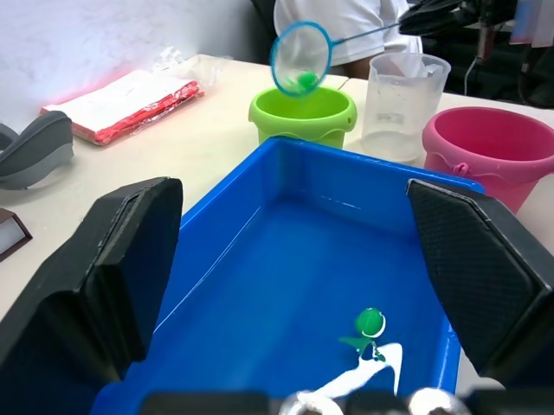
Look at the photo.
depth from camera for pixel (86, 187)
[cm] Digits only.
Answer:
43.3
Tell me the distance from the viewpoint to pixel (354, 316). [cm] Digits only.
Answer:
25.0
From the camera's point of view, is pixel (433, 235) more than 4 cm away? Return a boolean.
Answer:
True
What is the distance between the camera and pixel (312, 339)? [cm] Digits only.
Answer:
23.9
From this vantage point, how far off is pixel (194, 218)? [cm] Digits only.
Answer:
24.6
Say which is more distant from the camera: pixel (431, 183) or pixel (42, 244).
Answer:
pixel (42, 244)
